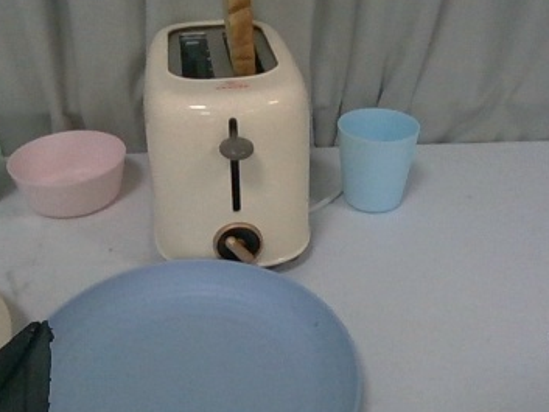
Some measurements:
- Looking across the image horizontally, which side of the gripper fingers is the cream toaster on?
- left
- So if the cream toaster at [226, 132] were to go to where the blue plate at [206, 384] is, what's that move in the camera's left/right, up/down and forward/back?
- left by 14 millimetres; down by 175 millimetres; back by 26 millimetres
